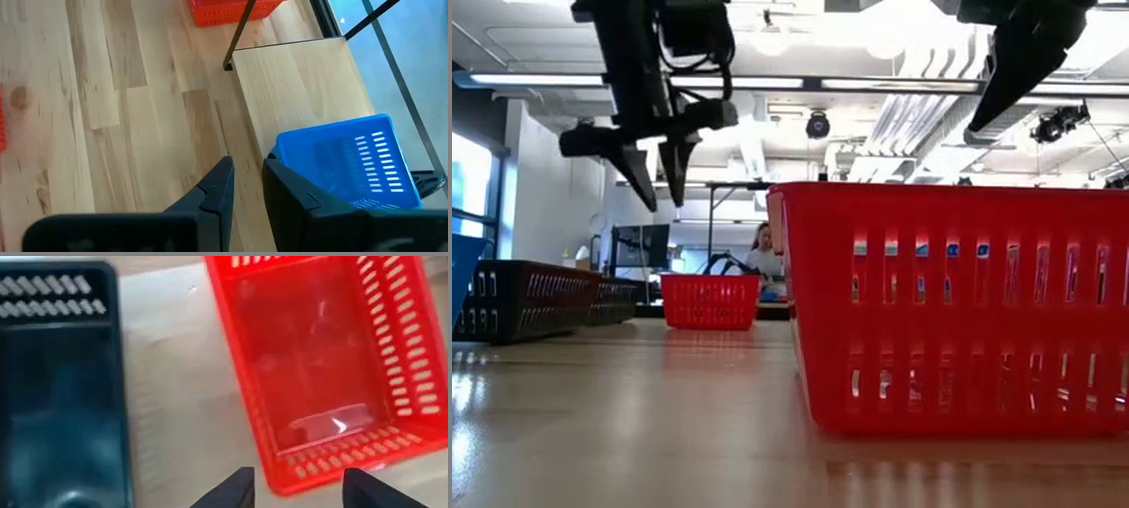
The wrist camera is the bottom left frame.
Query: What offset, measured in the gripper's frame, separates the fingertips from the red basket @ (x=327, y=345)? (in cm) No need to be exact. Tell me briefly.
Result: Travel 3 centimeters right, 2 centimeters up and 15 centimeters forward.
Query: How far does the hand have to reach forward to get level with the black basket @ (x=25, y=404)? (in cm) No need to be exact. Tell me briefly.
Result: 12 centimeters in the pointing direction.
Query: Q: lateral offset of the black basket @ (x=25, y=404) from the end effector's fingertips. (in cm) No need to be exact. Tell me briefly.
Result: 17 centimeters left, approximately.
